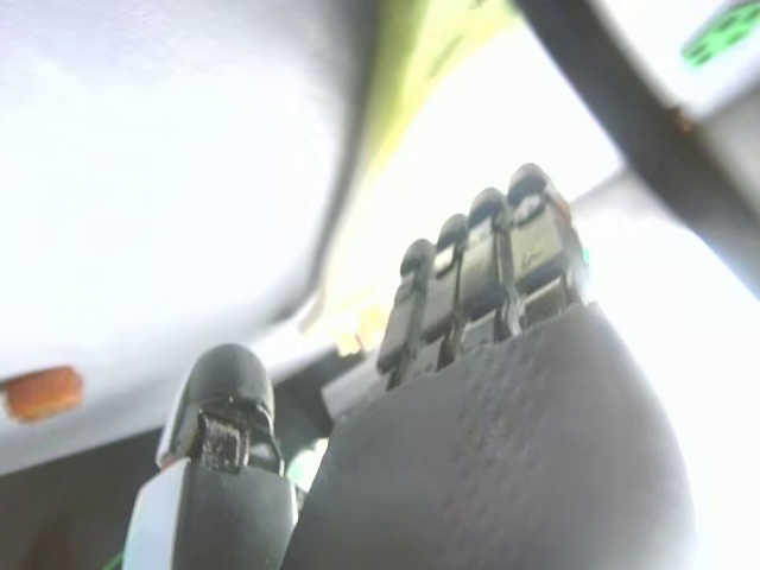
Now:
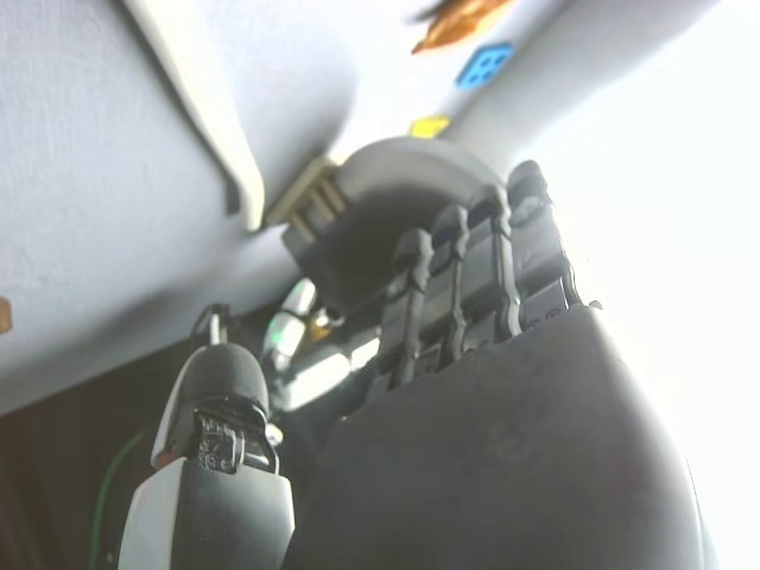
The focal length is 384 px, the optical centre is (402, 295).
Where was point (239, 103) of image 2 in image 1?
[351, 249]
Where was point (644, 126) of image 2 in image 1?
[622, 295]
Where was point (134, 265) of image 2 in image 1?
[190, 355]
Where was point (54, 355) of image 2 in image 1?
[55, 431]
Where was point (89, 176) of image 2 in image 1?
[223, 287]
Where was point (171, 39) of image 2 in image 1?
[350, 217]
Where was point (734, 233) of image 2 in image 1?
[691, 386]
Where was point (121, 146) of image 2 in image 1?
[260, 270]
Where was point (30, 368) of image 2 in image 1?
[25, 442]
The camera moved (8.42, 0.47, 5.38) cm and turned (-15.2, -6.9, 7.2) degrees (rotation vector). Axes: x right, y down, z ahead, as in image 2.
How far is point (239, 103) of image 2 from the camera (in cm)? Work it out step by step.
Match in image 1: (351, 249)
Lens distortion: small
Without the rotation = (351, 249) rotated by (15.2, 6.9, -7.2) degrees = (383, 145)
Shift in x = 383 - 239 = 144 px
Pixels from centre = 383 - 402 = -19 px
Depth = (focal length × move right - pixels from centre × move ahead) / shift = (384 × 8.42 - (-19) × 5.38) / 144 = (3233.28 - (-102.22)) / 144 = 3335.5 / 144 = 23.2 cm
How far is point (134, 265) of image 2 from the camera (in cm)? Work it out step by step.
Match in image 1: (190, 355)
Lens distortion: small
Without the rotation = (190, 355) rotated by (15.2, 6.9, -7.2) degrees = (252, 274)
Shift in x = 252 - 134 = 118 px
Pixels from centre = 252 - 402 = -150 px
Depth = (focal length × move right - pixels from centre × move ahead) / shift = (384 × 8.42 - (-150) × 5.38) / 118 = (3233.28 - (-807)) / 118 = 4040.28 / 118 = 34.2 cm
